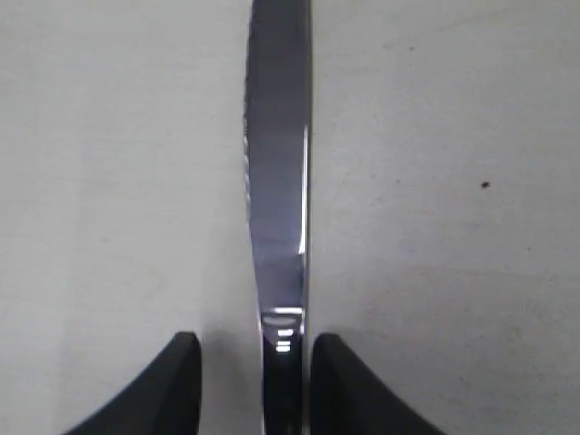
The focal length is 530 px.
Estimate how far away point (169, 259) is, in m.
0.143
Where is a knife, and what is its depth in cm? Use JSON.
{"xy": [278, 218], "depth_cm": 13.6}
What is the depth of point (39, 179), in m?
0.156
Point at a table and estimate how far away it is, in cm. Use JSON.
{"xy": [60, 162], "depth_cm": 15.5}
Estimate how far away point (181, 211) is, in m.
0.143
